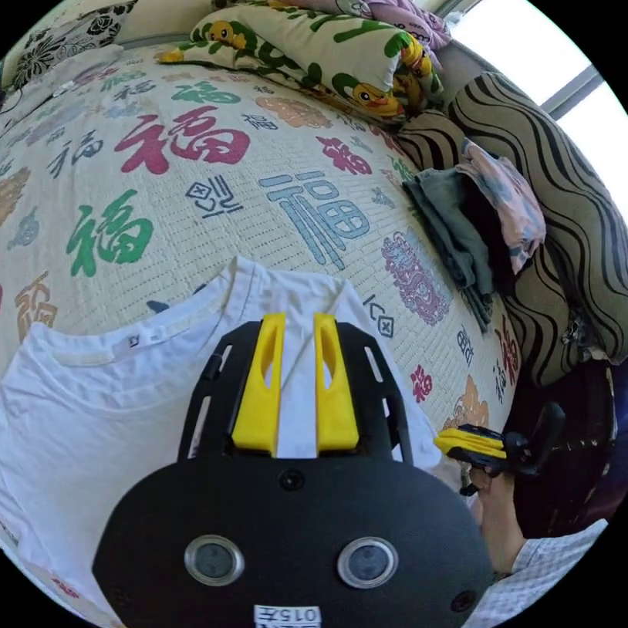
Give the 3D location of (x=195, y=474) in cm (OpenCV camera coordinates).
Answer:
(-3.1, 4.4, 4.3)

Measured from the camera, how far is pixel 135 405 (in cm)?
13.5

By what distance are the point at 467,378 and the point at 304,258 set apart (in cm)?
36.1

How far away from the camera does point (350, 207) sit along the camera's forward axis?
324mm

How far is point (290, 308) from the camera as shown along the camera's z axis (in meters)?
0.224

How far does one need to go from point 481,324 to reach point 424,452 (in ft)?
1.089

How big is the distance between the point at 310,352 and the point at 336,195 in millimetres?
255

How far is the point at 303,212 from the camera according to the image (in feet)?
0.899

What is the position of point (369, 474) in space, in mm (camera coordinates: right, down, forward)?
(16, 42, 48)

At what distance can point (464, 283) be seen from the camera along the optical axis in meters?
0.391

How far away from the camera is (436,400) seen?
0.285 metres

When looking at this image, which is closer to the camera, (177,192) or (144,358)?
(144,358)

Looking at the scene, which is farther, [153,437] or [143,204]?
[143,204]

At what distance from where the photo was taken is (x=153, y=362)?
0.501ft

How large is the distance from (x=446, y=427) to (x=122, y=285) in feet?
1.512

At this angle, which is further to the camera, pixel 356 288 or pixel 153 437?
pixel 356 288

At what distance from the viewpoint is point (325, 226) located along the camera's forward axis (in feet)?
0.929

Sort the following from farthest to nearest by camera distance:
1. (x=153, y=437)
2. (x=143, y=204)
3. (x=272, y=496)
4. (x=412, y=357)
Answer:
(x=412, y=357)
(x=143, y=204)
(x=153, y=437)
(x=272, y=496)

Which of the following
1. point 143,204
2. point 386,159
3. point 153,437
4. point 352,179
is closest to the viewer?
point 153,437

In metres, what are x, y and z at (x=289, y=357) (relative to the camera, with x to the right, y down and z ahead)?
(-0.024, 0.043, 0.210)

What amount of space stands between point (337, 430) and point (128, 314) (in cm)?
19.9

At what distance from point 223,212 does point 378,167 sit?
0.405m

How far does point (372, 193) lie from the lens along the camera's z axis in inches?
14.65
